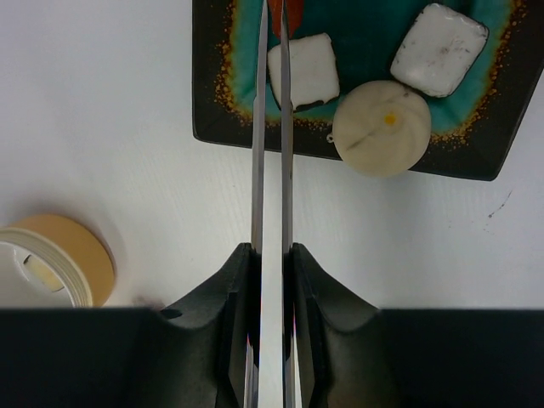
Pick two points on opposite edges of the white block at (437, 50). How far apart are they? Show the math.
Actual span: about 3.9 cm
Opposite edges: (407, 34), (469, 68)
Apparent span = sqrt((469 - 407)^2 + (68 - 34)^2) = 71 px
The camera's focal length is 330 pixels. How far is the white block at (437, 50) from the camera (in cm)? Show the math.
Distance = focal length * actual span / apparent span = 330 * 3.9 / 71 = 18.1 cm
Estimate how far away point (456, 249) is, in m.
0.26
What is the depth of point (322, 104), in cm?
22.1
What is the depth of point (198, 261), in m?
0.31
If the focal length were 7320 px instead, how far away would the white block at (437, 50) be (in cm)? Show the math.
Distance = focal length * actual span / apparent span = 7320 * 3.9 / 71 = 402.1 cm
